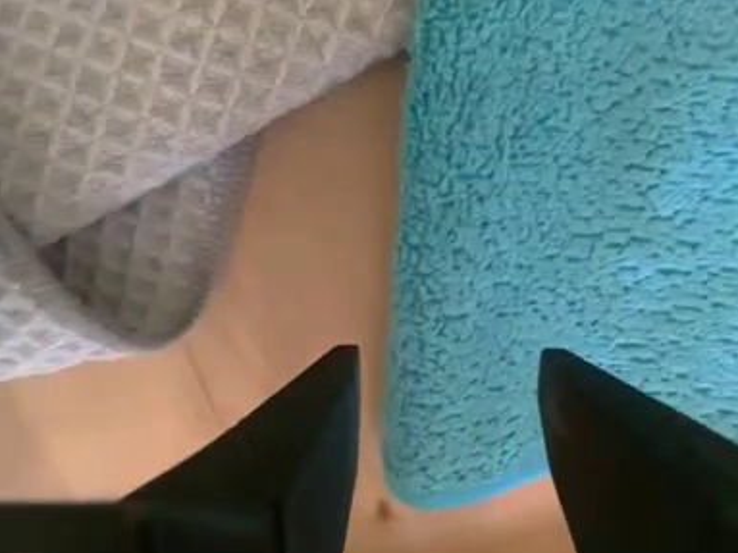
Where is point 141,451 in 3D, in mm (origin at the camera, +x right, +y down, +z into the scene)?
(-61, 47, 172)

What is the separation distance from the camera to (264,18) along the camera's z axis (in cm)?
12.2

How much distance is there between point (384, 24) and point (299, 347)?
0.081 m

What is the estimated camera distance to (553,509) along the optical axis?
0.189 metres

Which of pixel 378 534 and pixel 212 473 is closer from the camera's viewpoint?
pixel 212 473

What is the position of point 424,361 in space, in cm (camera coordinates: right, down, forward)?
(1.4, 2.1, 15.9)

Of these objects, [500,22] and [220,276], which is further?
[220,276]

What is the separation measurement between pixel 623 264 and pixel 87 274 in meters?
0.125

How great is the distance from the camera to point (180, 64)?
0.405 ft

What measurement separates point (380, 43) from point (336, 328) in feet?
0.230

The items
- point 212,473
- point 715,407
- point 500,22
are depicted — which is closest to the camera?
point 212,473

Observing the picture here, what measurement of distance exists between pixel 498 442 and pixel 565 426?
80 mm

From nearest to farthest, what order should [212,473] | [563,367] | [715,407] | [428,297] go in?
[212,473], [563,367], [428,297], [715,407]

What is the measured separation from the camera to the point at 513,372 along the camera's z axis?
0.164m

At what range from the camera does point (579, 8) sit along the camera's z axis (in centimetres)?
13.0

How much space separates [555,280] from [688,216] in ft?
0.118

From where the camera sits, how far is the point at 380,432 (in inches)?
6.87

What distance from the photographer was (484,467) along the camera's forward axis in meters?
0.174

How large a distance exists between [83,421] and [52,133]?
78 millimetres

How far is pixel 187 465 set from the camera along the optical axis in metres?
0.068

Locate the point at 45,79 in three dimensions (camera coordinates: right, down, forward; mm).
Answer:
(-62, -38, 124)

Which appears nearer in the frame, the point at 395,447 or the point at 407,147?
the point at 407,147

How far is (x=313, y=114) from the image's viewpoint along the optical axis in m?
0.140
